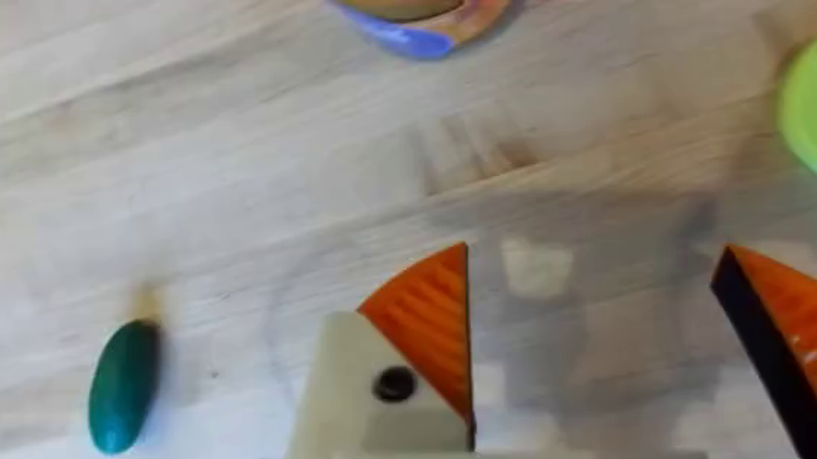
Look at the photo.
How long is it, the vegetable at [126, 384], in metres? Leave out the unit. 0.113
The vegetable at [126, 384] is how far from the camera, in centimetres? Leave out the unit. 34.4
